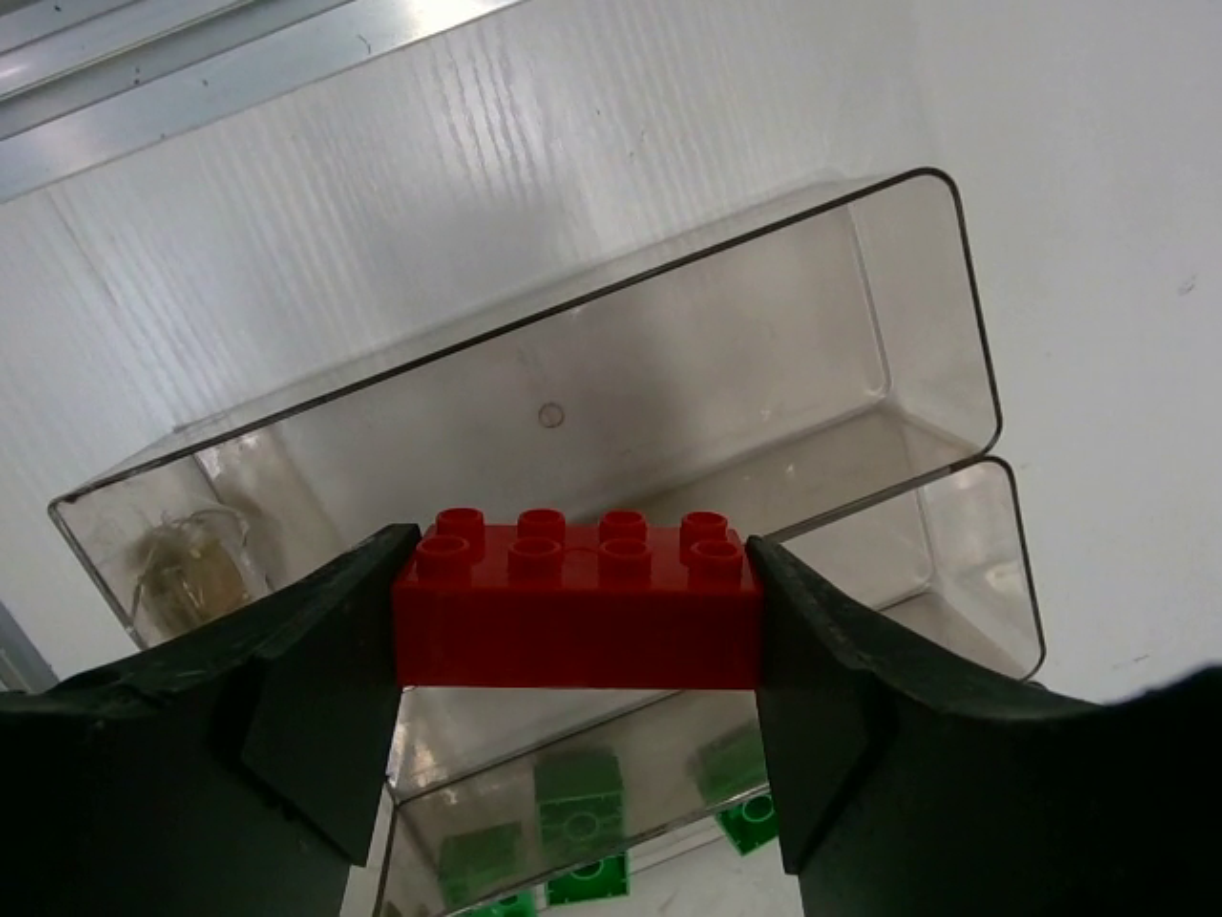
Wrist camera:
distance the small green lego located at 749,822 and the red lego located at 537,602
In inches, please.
8.0
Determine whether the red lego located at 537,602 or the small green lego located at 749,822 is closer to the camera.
red lego
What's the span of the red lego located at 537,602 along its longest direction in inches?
2.4
